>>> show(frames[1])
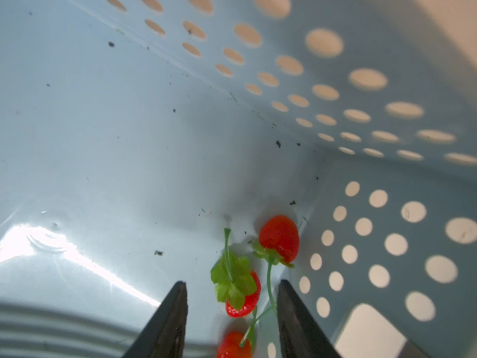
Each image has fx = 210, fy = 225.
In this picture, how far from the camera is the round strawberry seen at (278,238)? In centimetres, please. 13.1 cm.
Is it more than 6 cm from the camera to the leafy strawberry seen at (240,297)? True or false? True.
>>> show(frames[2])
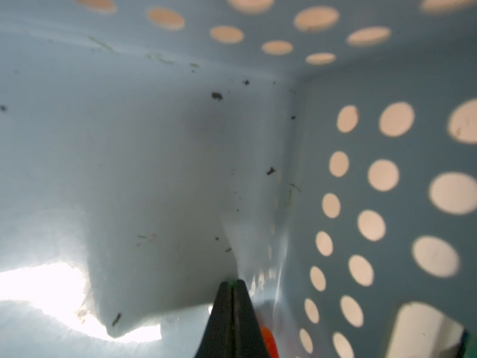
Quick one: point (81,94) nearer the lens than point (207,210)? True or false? True.
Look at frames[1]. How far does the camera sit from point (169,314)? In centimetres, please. 7.2 cm.
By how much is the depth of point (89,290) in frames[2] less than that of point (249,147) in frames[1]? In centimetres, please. 4.7 cm.
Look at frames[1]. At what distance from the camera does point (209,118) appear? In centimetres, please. 11.2 cm.
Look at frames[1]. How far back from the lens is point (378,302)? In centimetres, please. 9.8 cm.
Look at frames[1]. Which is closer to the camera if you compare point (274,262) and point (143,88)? Point (143,88).
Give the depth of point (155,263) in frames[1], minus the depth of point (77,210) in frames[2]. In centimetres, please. 4.9 cm.
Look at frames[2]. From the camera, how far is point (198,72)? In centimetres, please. 7.6 cm.
